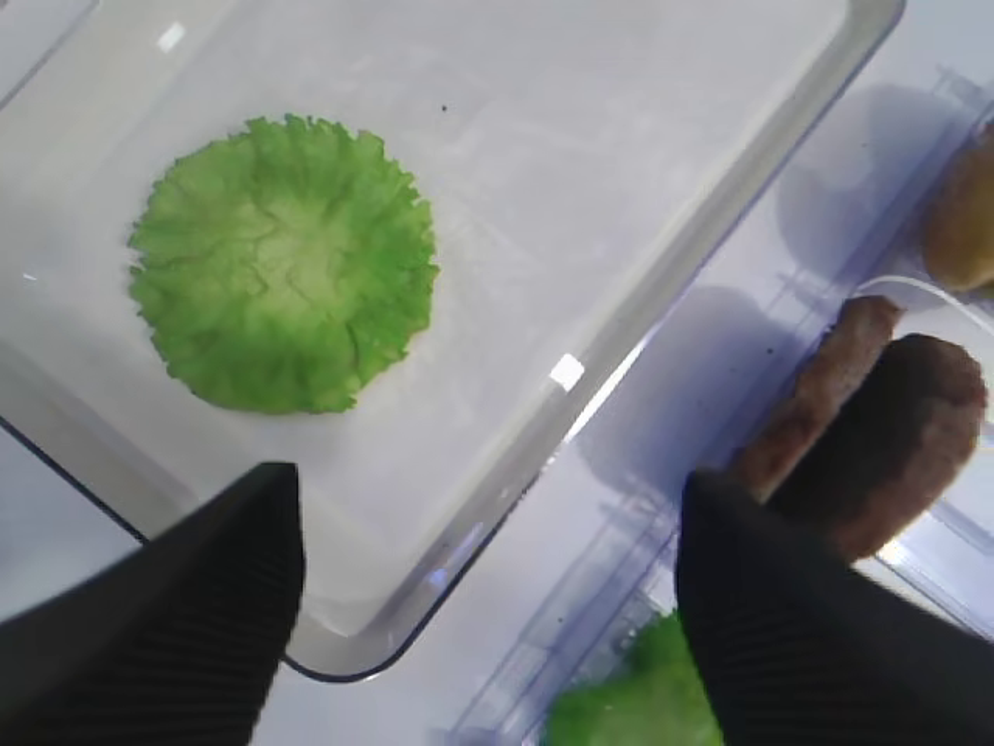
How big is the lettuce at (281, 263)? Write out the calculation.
Real size ≈ 11.3 cm
Edge pixels: (132, 268), (431, 259)
Size in the image = √((431 - 132)² + (268 - 259)²) = 299 px
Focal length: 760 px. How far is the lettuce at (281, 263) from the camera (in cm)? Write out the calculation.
Depth = focal length · real size / size in the image = 760 · 11.3 / 299 = 28.7 cm
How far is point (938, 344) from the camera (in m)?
0.23
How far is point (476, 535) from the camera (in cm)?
29.8
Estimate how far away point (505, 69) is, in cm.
32.0
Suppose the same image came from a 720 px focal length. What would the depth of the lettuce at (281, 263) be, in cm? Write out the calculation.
Depth = focal length · real size / size in the image = 720 · 11.3 / 299 = 27.2 cm
